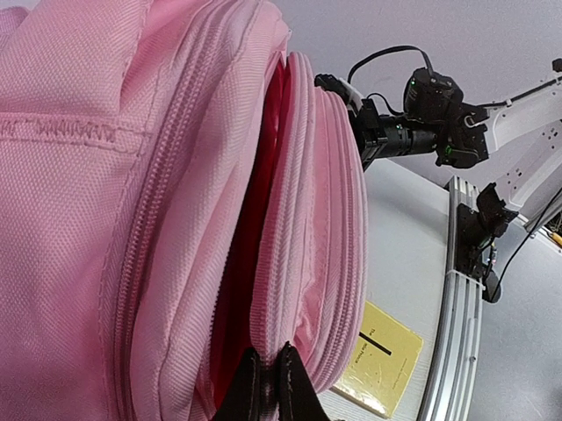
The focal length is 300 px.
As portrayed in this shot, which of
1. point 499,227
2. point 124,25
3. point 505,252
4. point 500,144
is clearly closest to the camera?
point 124,25

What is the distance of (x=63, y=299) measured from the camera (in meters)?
0.07

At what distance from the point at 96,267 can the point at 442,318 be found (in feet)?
1.87

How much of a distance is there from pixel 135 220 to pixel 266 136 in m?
0.05

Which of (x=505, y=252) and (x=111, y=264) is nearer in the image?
(x=111, y=264)

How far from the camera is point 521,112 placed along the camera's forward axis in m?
0.31

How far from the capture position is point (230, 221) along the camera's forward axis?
0.268 feet

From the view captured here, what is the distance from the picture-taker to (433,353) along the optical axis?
1.404 ft

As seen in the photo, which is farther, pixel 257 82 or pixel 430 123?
pixel 430 123

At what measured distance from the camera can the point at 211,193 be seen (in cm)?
7.4

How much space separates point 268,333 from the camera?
3.12 inches

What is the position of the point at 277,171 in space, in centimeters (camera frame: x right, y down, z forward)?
(0.1, -1.1, 9.5)

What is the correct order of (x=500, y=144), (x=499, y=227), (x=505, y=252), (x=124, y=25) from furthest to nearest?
(x=505, y=252) → (x=499, y=227) → (x=500, y=144) → (x=124, y=25)

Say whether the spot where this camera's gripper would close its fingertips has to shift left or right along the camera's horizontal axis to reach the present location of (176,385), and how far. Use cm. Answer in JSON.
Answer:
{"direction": "left", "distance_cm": 2.7}

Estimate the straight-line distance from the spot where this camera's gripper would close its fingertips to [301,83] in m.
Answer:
0.10

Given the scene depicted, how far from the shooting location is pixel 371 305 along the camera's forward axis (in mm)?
444

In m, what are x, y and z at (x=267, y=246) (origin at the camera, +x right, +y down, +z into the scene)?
(-0.002, 0.012, 0.087)

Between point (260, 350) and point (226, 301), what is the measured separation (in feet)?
0.06

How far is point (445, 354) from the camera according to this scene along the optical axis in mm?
416

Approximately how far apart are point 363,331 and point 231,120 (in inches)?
16.93

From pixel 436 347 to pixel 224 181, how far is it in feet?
1.75

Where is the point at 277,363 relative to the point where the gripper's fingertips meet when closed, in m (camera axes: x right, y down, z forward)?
(0.001, -0.005, -0.014)

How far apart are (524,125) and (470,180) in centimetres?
40.5

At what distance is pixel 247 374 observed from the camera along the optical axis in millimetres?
73

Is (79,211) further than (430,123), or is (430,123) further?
(430,123)

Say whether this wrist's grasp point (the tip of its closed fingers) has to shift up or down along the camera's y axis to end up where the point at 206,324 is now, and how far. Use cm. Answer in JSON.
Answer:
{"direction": "up", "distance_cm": 1.9}

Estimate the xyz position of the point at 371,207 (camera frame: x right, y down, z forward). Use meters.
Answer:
(0.204, 0.005, 0.606)
